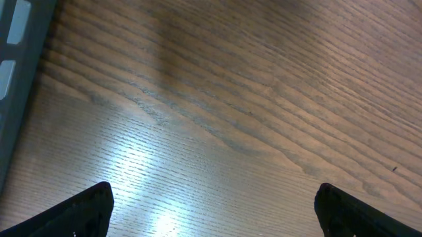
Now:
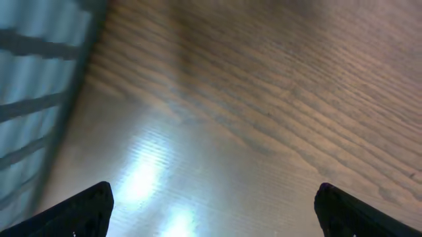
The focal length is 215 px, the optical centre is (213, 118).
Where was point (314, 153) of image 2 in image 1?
[298, 151]
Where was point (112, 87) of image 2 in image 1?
[75, 88]
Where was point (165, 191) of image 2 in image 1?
[142, 198]
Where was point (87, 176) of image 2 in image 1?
[53, 187]
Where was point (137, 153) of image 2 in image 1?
[109, 159]
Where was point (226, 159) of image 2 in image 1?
[206, 162]
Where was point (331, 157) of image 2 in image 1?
[316, 155]
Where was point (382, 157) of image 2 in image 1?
[365, 152]
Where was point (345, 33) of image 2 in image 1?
[329, 25]
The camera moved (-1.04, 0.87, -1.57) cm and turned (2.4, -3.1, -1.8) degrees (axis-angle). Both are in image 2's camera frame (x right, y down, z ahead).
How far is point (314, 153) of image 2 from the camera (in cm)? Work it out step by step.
Same point in image 1: (298, 151)
Lens distortion: small
With the camera's turn undone = (298, 151) rotated by (-2.4, 3.1, 1.8) degrees = (311, 164)
Shift in y = 164 - 153 = 11 px
Pixels from centre = 164 - 118 = 46 px
Depth = (focal length * move down - pixels from centre * move ahead) / shift = (215 * 0.87 - 46 * (-1.57)) / 11 = (187.05 - (-72.22)) / 11 = 259.27 / 11 = 23.6 cm
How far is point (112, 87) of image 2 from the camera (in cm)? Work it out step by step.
Same point in image 1: (75, 88)
Lens distortion: small
With the camera's turn undone = (75, 88) rotated by (-2.4, 3.1, 1.8) degrees = (92, 94)
Shift in x = 92 - 112 = -20 px
Pixels from centre = 92 - 213 = -121 px
Depth = (focal length * move right - pixels from centre * move ahead) / shift = (215 * (-1.04) - (-121) * (-1.57)) / (-20) = (-223.6 - 189.97) / (-20) = -413.57 / (-20) = 20.7 cm
